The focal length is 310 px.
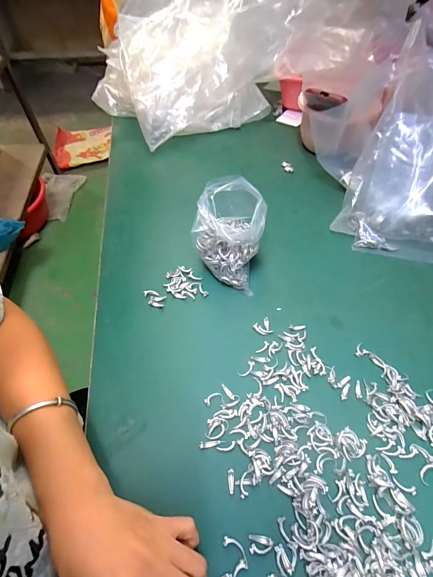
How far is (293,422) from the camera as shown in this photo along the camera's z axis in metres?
0.319

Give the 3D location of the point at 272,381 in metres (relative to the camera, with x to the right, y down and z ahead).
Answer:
(0.063, 0.107, 0.347)

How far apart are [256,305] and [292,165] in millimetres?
335

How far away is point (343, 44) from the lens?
64.7 cm

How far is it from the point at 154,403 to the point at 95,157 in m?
1.800

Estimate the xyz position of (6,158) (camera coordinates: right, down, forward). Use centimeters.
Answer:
(-105.5, -64.8, 153.5)

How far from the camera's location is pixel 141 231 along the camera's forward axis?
50.4 cm

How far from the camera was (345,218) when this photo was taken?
0.489 meters

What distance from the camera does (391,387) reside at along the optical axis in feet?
1.135

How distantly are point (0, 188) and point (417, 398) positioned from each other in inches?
73.56

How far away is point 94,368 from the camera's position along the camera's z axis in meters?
0.354

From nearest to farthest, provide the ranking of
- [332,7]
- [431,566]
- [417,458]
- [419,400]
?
[431,566], [417,458], [419,400], [332,7]

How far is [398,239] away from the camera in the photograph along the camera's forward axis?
1.584 feet

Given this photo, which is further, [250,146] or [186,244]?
[250,146]

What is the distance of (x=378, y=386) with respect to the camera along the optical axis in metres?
0.347

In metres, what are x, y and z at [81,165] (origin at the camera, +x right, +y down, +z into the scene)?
(-0.774, -0.703, 1.761)

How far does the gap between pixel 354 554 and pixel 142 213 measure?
1.685ft

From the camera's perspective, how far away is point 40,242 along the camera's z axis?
143.8cm

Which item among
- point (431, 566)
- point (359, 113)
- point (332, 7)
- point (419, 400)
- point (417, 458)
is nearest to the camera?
point (431, 566)

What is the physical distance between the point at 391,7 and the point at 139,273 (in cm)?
79.3

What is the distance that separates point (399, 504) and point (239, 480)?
0.148 m

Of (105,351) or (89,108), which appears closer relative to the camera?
(105,351)

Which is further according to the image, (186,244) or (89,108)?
(89,108)
